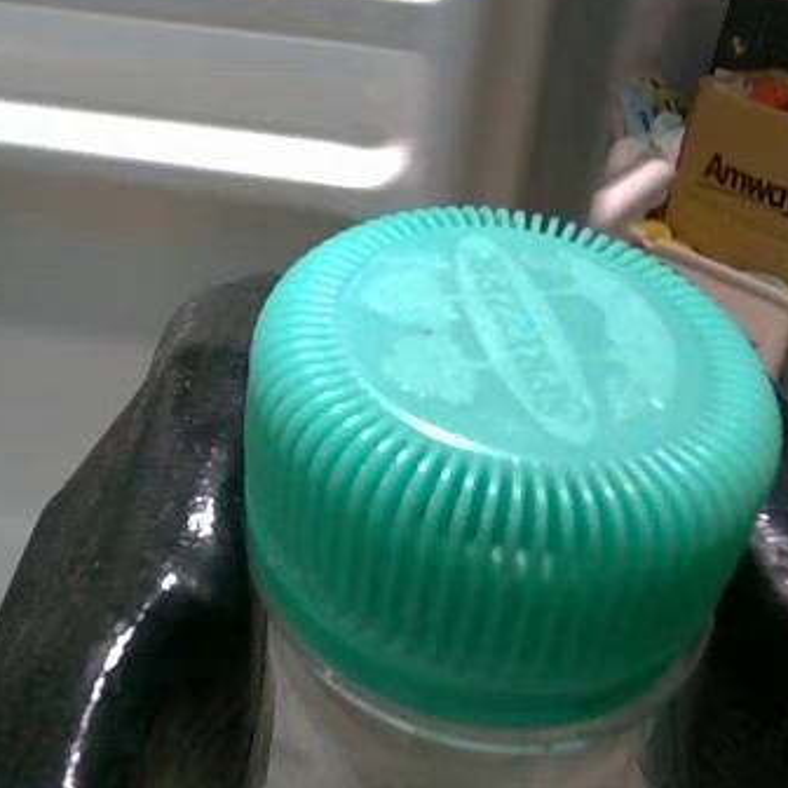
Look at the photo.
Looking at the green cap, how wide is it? 3.5 centimetres
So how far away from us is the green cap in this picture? 5.7 centimetres
